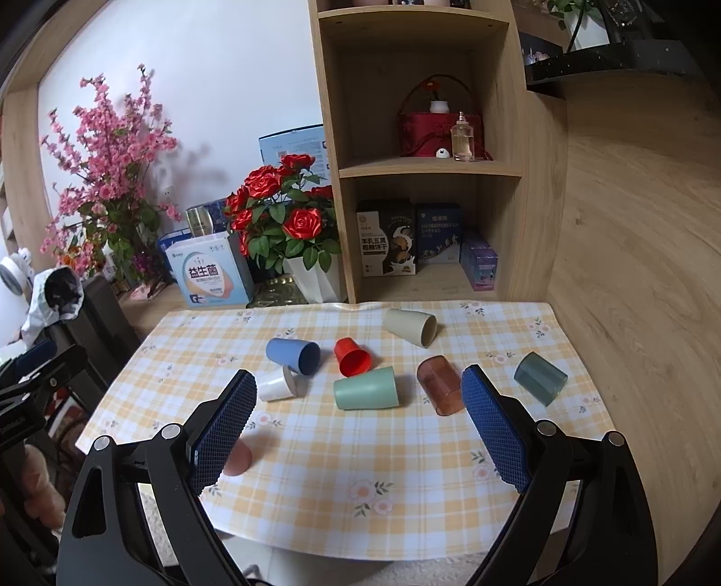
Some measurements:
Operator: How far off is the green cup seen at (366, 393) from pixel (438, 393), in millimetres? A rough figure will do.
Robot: 116 mm
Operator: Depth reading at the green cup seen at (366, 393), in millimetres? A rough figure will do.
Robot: 433 mm
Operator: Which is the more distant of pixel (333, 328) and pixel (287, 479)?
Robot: Pixel (333, 328)
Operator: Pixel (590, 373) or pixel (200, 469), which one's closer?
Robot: Pixel (200, 469)
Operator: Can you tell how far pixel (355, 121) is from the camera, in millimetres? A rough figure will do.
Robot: 741 mm
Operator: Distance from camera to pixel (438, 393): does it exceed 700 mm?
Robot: No
